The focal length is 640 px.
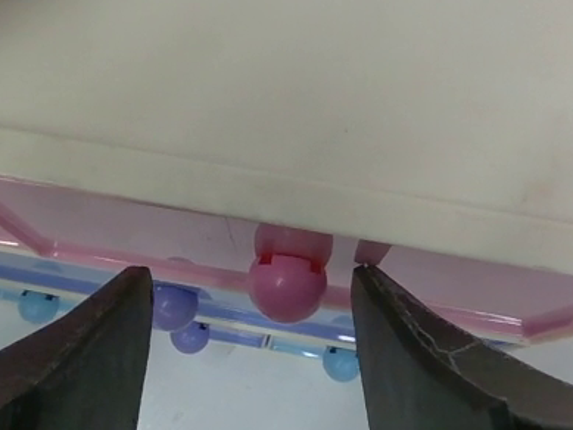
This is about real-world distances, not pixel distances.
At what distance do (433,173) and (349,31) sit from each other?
0.102 feet

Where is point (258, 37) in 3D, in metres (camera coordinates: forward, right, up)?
(0.117, -0.005, 0.033)

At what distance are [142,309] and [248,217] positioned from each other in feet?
0.12

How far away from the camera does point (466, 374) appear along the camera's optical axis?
84 millimetres

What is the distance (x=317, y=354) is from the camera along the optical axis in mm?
326

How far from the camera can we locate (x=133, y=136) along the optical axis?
11.0cm

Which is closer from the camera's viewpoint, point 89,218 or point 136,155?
point 136,155

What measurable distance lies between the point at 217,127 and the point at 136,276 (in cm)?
3.9

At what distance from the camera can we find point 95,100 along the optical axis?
4.39 inches

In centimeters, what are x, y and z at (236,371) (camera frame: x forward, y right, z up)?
(33.7, -2.7, -8.3)

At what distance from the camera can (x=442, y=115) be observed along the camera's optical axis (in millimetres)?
112

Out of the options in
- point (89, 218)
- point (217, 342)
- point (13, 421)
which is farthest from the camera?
point (217, 342)

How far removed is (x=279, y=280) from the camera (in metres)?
0.14

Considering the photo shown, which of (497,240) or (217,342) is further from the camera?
(217,342)

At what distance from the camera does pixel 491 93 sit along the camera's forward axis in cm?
11.3

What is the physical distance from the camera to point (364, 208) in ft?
0.35

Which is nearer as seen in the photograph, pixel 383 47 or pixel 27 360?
pixel 27 360

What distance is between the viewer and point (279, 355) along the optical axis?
0.34m

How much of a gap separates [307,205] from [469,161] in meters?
0.03

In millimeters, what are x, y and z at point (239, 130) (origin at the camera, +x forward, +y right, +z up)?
(111, -8, 15)

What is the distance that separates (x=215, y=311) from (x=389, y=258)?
0.12m

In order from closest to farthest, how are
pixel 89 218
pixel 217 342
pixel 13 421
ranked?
1. pixel 13 421
2. pixel 89 218
3. pixel 217 342
